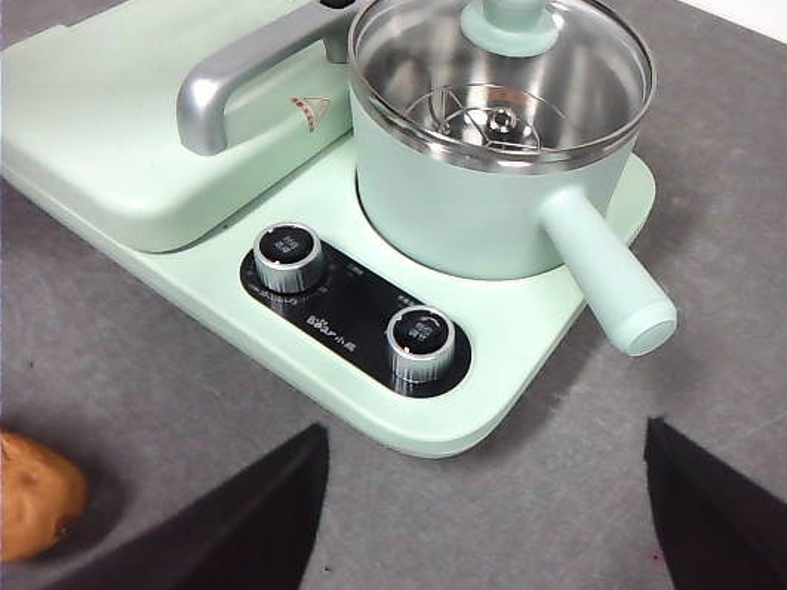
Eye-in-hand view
Prompt: In the wrist view, how should the gripper be shifted to sit in line with the lid located at (538, 48), in cm?
Response: Slide 2.5 cm right and 6.1 cm up.

Prompt: What would it take, sideways and vertically, for the arm to point at the cracked orange-brown potato, in cm?
Response: 19.2 cm left and 11.6 cm down in the gripper's own frame.

Prompt: depth of the cracked orange-brown potato
Answer in cm.
Response: The depth is 29.1 cm.

Prompt: how far is the lid located at (538, 48) in front of gripper along the direction its pointing
Answer in cm.
Response: 24.5 cm in the pointing direction.

Prompt: How should I move — left/right, up/down — so the gripper aims at the chrome handle located at (209, 85), in cm?
Response: 14.1 cm left and 4.3 cm up to line up with the chrome handle located at (209, 85).

Prompt: Along the approach direction, how far must the gripper still advance to reach the chrome handle located at (209, 85), in cm?
Response: 25.1 cm or so.

